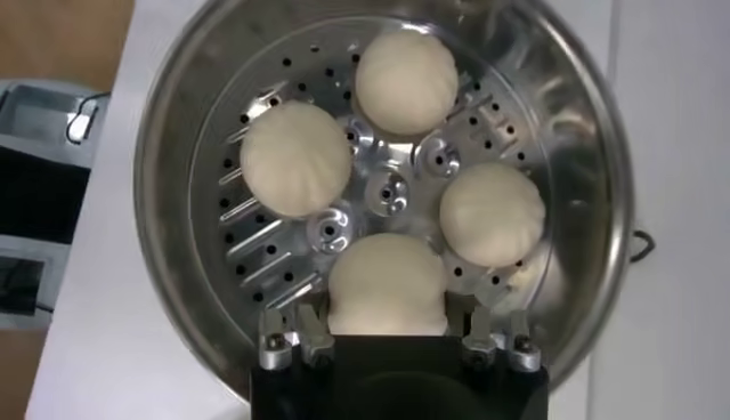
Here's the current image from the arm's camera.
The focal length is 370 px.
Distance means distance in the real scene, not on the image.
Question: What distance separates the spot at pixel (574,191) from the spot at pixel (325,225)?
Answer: 6.9 inches.

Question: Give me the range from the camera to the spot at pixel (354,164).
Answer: 11.1 inches.

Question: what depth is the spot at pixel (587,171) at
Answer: 9.7 inches.

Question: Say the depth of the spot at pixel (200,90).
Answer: 9.6 inches.

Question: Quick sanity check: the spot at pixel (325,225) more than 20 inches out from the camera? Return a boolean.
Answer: False

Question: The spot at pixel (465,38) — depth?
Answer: 11.4 inches.

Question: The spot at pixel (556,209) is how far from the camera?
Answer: 10.5 inches.

